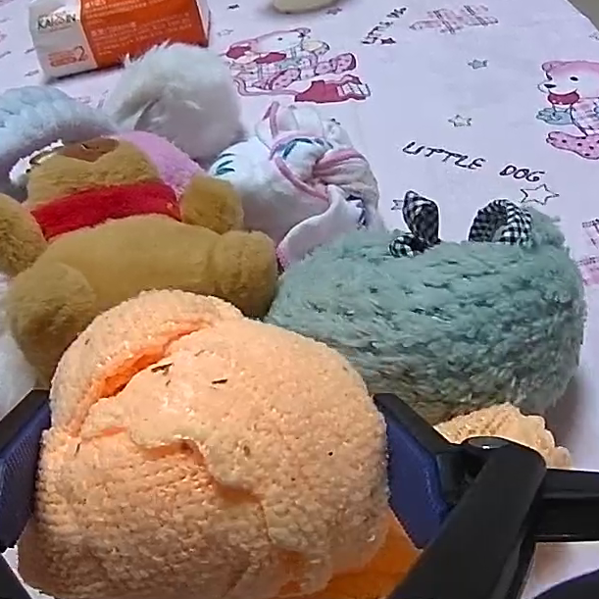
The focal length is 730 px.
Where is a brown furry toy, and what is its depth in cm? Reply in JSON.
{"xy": [103, 231], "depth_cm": 19.4}
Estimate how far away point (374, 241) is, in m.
0.193
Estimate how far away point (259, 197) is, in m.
0.241
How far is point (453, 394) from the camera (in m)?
0.149
